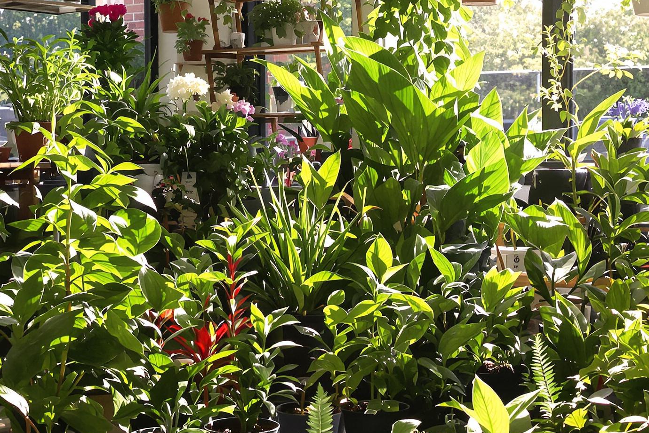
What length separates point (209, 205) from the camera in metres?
3.76

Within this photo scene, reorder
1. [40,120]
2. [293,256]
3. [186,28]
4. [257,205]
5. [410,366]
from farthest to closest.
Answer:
[186,28] → [40,120] → [257,205] → [293,256] → [410,366]

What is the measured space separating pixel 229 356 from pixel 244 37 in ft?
15.9

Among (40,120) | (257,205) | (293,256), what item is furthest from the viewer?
(40,120)

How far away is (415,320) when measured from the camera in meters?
1.33

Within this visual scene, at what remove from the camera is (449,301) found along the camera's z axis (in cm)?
139

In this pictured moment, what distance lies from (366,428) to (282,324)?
0.68ft

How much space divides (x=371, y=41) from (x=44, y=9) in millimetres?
4136

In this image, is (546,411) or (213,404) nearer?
(546,411)

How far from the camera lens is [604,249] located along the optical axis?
1.72 metres

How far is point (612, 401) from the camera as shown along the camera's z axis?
1.20 meters

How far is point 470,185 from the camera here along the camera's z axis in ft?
5.72

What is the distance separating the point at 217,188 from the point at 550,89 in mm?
1638

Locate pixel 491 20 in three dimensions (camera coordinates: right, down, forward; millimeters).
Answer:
(988, -1159, 5075)

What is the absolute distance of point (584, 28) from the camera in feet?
15.7

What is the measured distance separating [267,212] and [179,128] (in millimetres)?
1352

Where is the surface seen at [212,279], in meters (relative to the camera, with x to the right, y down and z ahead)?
(-0.17, 0.09, 1.35)

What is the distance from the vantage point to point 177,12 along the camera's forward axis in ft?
19.2

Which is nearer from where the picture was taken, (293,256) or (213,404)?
(213,404)

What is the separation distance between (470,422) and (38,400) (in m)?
0.58

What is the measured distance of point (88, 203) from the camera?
1345 millimetres

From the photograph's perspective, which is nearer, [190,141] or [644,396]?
[644,396]

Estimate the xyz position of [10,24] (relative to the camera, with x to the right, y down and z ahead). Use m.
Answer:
(-2.06, -1.27, 5.97)
